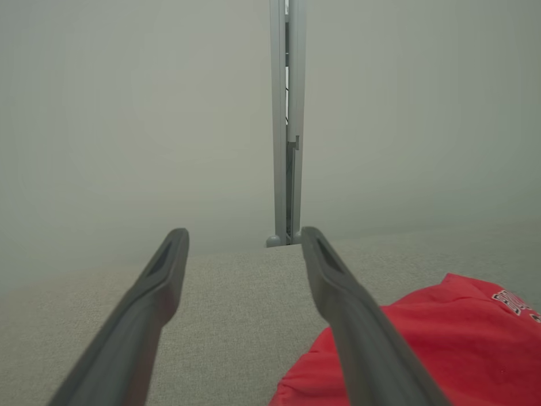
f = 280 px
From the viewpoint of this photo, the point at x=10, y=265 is six hundred ninety-one millimetres away.
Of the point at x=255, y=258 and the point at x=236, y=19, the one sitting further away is the point at x=236, y=19.
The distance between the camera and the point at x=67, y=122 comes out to five hundred ninety-six millimetres.
